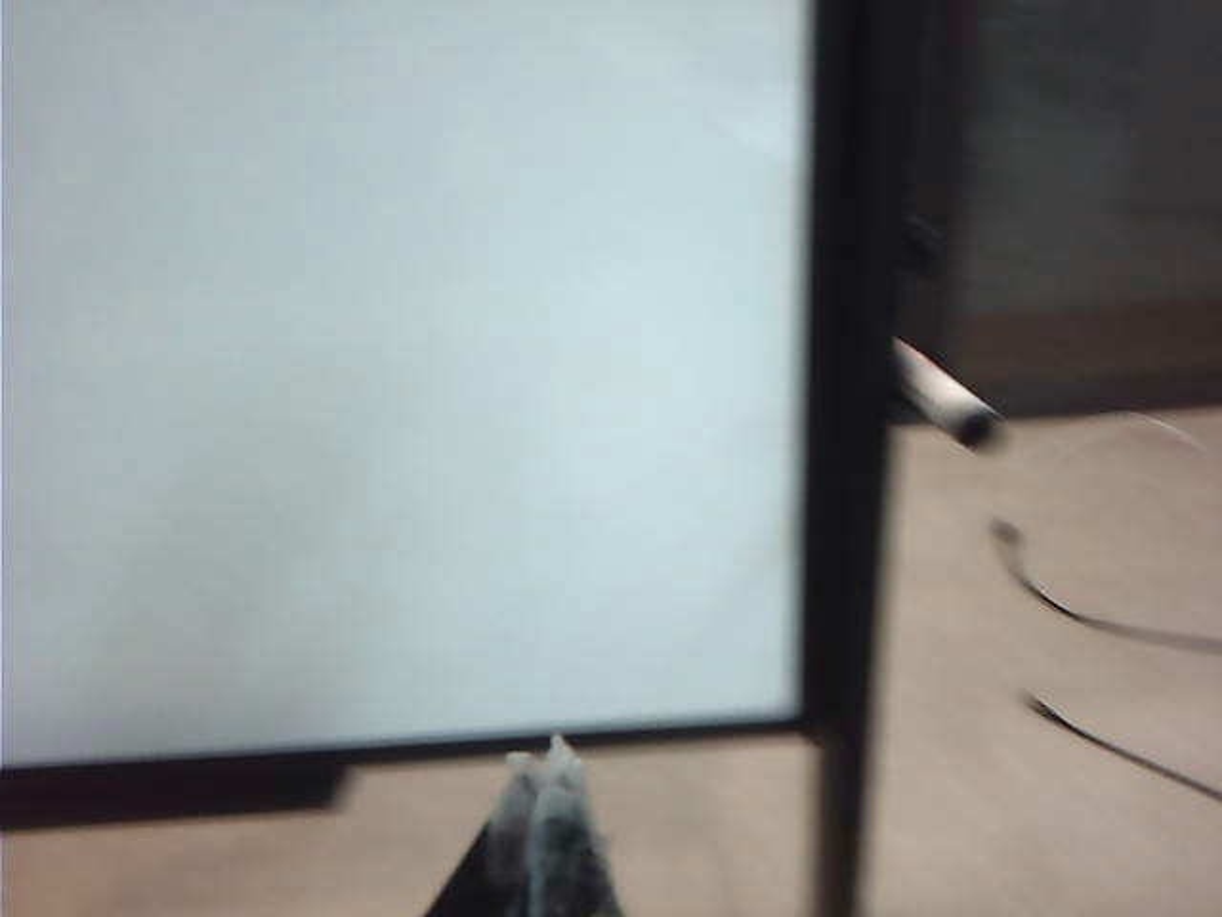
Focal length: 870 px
Q1. Please report the distance between the lens and the pen.
(1) 30.4 cm
(2) 88.1 cm
(3) 51.7 cm
A1. (1) 30.4 cm

Q2. need width of the pen
A2. 1.6 cm

